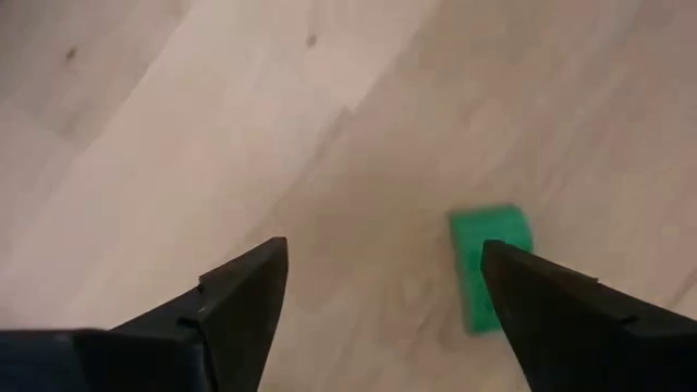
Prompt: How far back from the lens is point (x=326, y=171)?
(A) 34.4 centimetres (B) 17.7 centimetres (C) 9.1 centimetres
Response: B

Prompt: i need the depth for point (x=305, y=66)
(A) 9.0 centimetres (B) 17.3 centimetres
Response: B

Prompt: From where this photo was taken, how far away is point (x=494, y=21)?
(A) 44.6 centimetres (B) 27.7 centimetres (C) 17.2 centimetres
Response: C

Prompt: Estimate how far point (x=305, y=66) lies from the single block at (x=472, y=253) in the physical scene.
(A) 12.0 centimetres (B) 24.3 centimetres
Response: A

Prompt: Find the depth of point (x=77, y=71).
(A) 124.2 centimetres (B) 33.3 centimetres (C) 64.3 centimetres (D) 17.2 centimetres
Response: D

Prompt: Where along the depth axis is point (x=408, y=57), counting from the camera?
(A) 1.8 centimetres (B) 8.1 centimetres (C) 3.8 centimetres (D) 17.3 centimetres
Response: D

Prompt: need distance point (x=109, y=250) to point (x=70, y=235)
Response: 2.1 centimetres

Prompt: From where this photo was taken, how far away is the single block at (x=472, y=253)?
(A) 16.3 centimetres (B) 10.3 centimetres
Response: A

